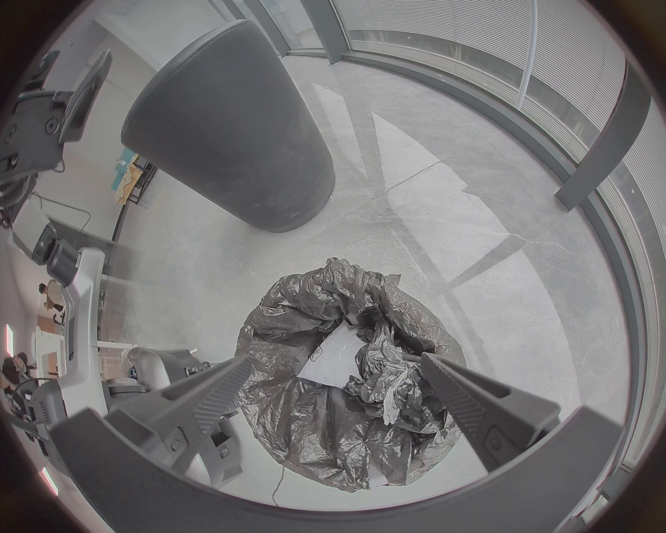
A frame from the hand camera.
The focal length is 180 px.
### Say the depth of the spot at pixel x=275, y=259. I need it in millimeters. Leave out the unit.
500

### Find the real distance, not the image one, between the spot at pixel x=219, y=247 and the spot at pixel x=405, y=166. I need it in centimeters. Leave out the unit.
68.9

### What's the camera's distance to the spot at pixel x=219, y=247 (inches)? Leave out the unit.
24.2

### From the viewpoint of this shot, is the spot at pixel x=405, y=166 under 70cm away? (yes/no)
yes

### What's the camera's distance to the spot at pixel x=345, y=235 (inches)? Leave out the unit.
17.4

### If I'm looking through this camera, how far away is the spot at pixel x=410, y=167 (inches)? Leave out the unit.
16.7

